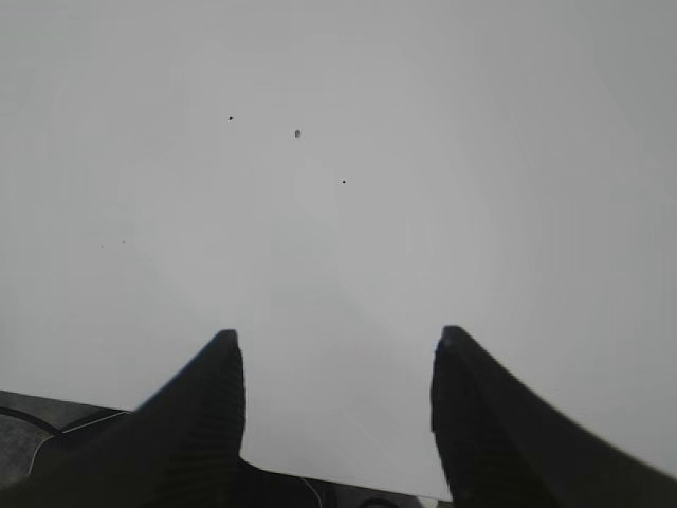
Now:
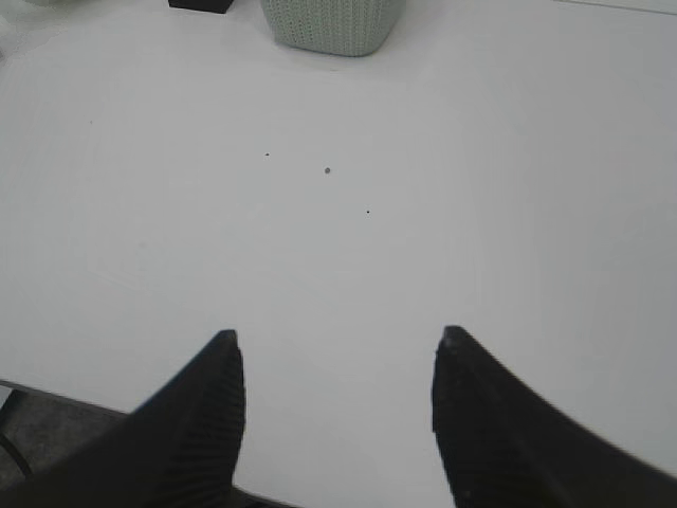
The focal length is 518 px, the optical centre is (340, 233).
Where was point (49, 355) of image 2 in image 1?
[65, 368]
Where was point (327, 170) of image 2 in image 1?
[297, 133]
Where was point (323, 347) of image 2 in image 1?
[314, 336]
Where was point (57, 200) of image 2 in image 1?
[22, 198]
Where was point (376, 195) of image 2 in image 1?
[350, 161]
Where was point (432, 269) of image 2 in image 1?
[409, 245]
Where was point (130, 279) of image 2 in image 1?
[121, 284]
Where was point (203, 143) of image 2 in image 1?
[158, 109]
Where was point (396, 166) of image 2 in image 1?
[368, 122]
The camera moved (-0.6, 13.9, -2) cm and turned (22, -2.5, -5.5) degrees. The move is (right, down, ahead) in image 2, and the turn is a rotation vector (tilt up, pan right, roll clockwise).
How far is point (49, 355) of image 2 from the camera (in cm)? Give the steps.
Match in image 1: (65, 368)
Lens distortion: small
Corrected for the turn = (65, 368) rotated by (-22, 2.5, 5.5) degrees = (21, 576)
Disparity in y = 576 - 355 = 221 px
Pixels from centre = 576 - 233 = 343 px
Depth = (focal length × move down - pixels from centre × move ahead) / disparity = (518 × 13.9 - 343 × (-2)) / 221 = (7200.2 - (-686)) / 221 = 7886.2 / 221 = 35.7 cm
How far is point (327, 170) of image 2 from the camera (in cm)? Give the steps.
Match in image 1: (297, 133)
Lens distortion: small
Corrected for the turn = (297, 133) rotated by (-22, 2.5, 5.5) degrees = (320, 332)
Disparity in y = 332 - 170 = 162 px
Pixels from centre = 332 - 233 = 99 px
Depth = (focal length × move down - pixels from centre × move ahead) / disparity = (518 × 13.9 - 99 × (-2)) / 162 = (7200.2 - (-198)) / 162 = 7398.2 / 162 = 45.7 cm
